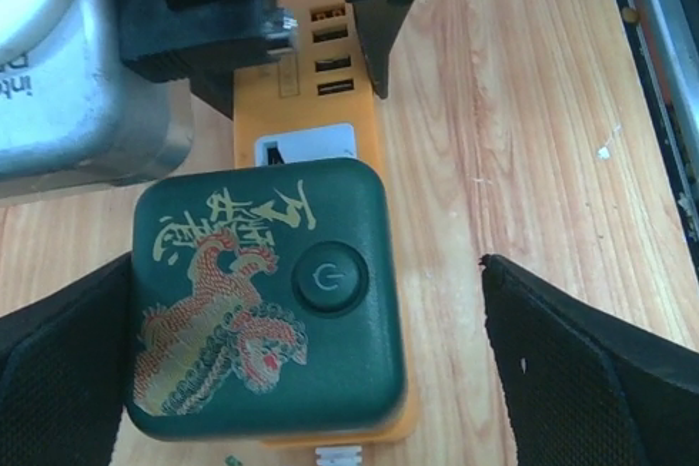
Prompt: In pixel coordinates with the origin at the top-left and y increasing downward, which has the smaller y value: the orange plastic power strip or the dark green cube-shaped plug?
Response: the orange plastic power strip

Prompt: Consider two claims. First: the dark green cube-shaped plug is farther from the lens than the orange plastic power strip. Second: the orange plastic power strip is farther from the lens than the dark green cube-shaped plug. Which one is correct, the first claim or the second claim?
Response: the second claim

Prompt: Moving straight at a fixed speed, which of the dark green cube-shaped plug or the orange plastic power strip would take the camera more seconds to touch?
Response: the orange plastic power strip

